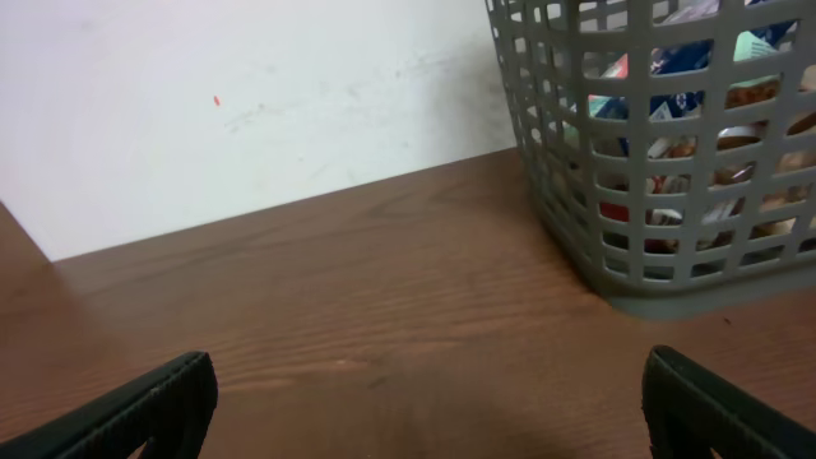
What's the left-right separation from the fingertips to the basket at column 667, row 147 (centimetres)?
Right by 13.7 centimetres
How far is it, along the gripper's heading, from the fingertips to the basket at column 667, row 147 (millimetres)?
147 millimetres
